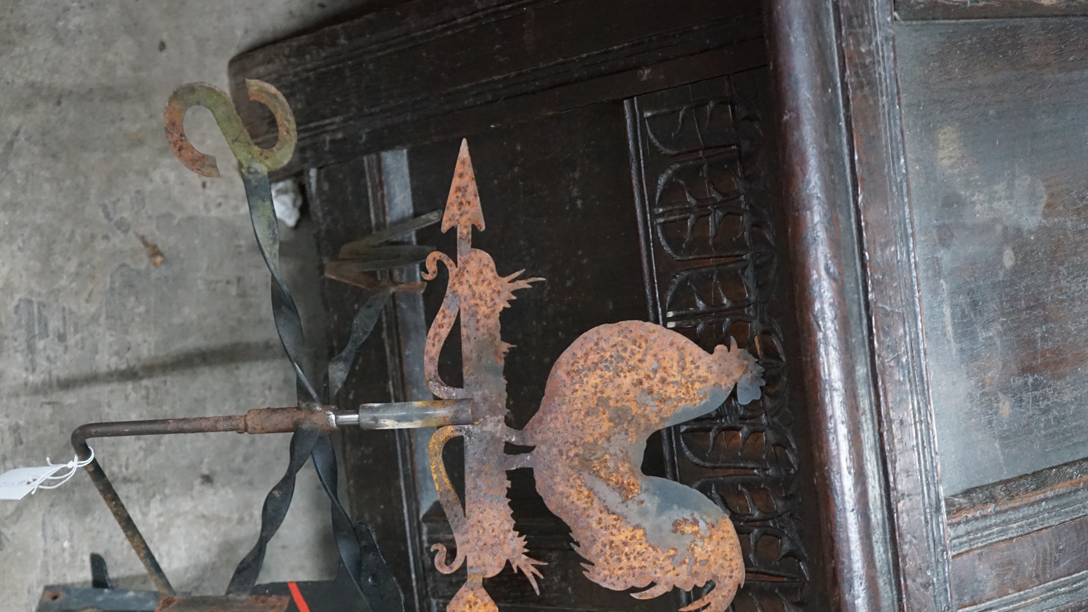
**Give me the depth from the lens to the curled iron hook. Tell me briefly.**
It's roughly 4.8 feet from the lens.

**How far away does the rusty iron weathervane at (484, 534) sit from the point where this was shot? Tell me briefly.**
Depth: 4.8 feet.

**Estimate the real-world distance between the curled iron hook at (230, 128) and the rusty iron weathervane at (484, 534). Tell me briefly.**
It comes to 1.4 feet.

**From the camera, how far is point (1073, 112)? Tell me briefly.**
The camera is 5.3 feet from point (1073, 112).

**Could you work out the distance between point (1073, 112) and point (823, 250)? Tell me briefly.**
Estimated: 1.4 feet.

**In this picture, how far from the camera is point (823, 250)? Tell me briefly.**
Looks like 4.4 feet.

